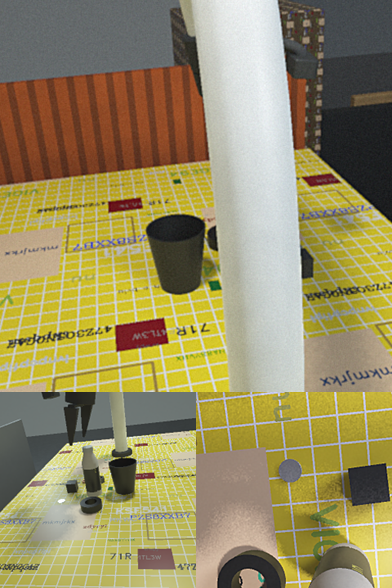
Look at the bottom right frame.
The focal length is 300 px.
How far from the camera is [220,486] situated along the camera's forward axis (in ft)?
0.960

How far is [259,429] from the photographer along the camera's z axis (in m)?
0.285

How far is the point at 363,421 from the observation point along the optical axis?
26.7cm

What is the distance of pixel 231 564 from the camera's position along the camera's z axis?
272 millimetres

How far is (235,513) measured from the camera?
0.290 metres

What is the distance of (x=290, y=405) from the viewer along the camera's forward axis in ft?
0.916

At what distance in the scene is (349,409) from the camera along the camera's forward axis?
0.269 meters

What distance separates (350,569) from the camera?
0.185 metres
